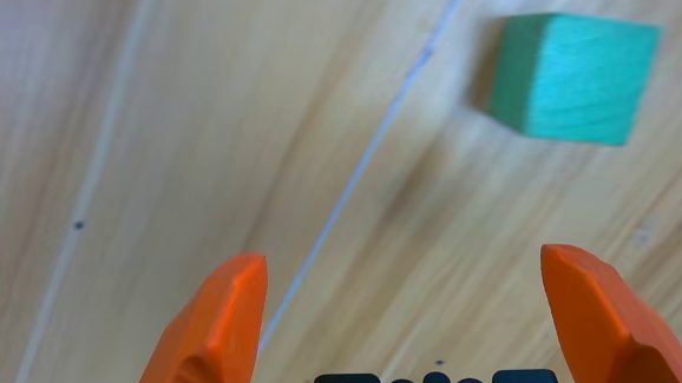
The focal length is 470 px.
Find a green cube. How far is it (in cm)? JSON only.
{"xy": [572, 72], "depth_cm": 15.6}
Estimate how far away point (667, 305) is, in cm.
24.9
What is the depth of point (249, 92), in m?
0.188
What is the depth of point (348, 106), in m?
0.193
